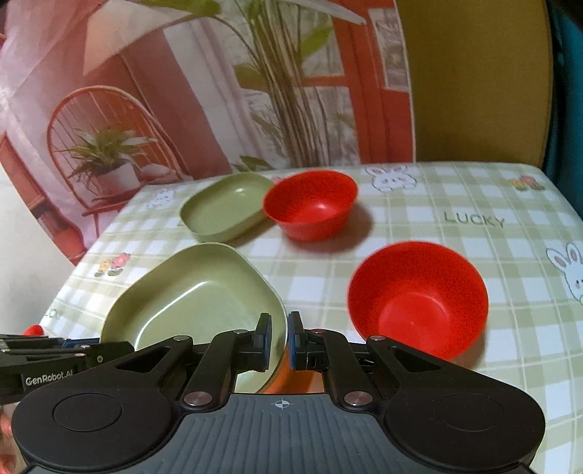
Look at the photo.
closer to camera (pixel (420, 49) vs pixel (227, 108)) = pixel (420, 49)
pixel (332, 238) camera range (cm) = 34.1
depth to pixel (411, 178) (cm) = 39.9
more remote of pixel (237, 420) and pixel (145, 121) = pixel (145, 121)
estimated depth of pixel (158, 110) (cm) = 48.7
